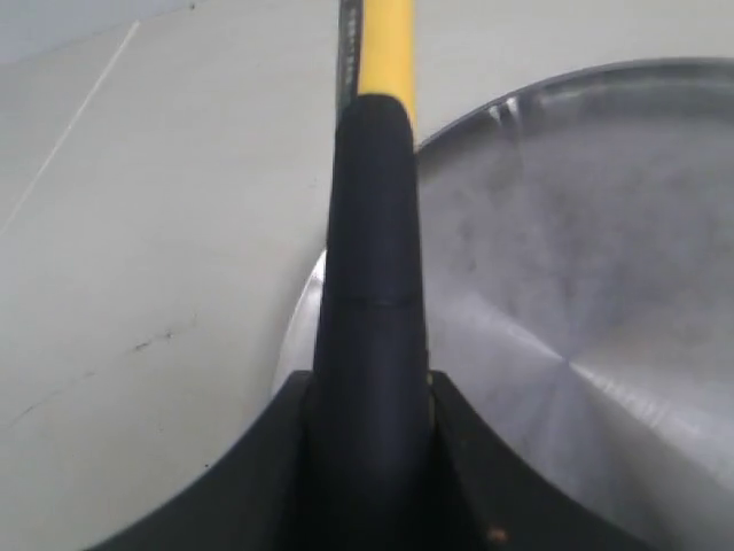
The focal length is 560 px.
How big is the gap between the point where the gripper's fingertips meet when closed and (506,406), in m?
0.105

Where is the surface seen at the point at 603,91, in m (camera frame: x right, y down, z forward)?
(0.101, -0.069, 0.241)

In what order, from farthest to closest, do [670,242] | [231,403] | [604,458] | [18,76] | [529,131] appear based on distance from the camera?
[18,76]
[231,403]
[529,131]
[670,242]
[604,458]

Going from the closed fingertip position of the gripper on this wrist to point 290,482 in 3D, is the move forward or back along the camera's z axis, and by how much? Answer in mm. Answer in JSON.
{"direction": "back", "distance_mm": 42}

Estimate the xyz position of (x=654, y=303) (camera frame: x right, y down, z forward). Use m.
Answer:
(0.101, 0.017, 0.198)

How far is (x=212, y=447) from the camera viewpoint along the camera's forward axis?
0.952 ft

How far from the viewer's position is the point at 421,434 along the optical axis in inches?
3.10

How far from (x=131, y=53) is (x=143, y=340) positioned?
0.440 meters

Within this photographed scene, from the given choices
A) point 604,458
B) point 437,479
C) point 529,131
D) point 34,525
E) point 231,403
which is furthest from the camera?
point 34,525

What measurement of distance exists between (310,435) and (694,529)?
0.135 meters

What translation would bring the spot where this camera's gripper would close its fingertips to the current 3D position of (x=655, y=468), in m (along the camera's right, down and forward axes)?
(0.087, 0.032, 0.054)

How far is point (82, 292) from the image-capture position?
0.455 meters

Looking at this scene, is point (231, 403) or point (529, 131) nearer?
point (529, 131)

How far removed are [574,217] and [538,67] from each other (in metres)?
0.100

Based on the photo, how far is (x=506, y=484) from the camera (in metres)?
0.076

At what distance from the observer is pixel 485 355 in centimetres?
22.4

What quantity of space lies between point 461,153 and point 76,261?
1.205ft

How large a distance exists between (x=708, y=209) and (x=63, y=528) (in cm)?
36.3

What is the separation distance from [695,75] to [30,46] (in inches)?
36.49

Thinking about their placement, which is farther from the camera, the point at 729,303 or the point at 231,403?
the point at 231,403

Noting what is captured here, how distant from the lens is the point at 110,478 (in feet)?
1.064

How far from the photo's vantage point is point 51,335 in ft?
1.472

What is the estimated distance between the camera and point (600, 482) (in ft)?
0.593

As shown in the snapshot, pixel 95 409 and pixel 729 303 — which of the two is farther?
pixel 95 409

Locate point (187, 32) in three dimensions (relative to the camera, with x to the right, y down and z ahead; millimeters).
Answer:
(-188, -234, 603)

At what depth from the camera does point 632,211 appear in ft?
0.714

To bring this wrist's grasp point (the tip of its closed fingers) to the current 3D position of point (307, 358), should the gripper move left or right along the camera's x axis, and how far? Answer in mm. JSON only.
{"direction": "left", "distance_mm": 28}
